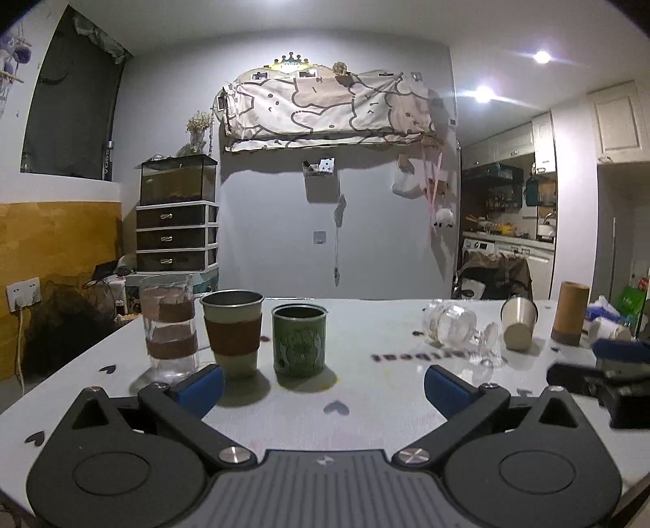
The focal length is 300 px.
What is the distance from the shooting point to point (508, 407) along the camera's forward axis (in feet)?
0.270

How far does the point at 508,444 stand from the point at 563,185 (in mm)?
2357

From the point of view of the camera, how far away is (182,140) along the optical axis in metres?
1.187

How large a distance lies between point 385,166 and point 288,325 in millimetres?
1126

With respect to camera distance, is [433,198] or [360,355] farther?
[433,198]

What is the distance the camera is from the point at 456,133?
121.2 cm

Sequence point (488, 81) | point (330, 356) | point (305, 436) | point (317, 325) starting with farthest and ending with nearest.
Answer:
point (488, 81), point (330, 356), point (317, 325), point (305, 436)

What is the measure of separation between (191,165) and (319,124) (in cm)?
57.4

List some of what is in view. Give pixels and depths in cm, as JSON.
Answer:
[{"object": "upright green tin", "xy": [300, 340], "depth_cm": 37.5}, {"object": "brown sleeve", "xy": [234, 331], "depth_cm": 34.5}]

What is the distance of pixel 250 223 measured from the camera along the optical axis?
4.290ft

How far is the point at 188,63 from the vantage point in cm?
108.2

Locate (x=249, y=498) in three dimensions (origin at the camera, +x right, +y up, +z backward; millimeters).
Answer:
(-14, -39, -48)

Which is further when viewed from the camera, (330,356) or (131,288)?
(131,288)

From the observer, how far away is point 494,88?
1461 mm

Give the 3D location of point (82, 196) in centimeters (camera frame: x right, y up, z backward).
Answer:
(-103.5, 42.7, -93.9)

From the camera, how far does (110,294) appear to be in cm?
96.1

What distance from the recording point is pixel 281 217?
4.281 ft

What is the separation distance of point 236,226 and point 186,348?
3.413 ft
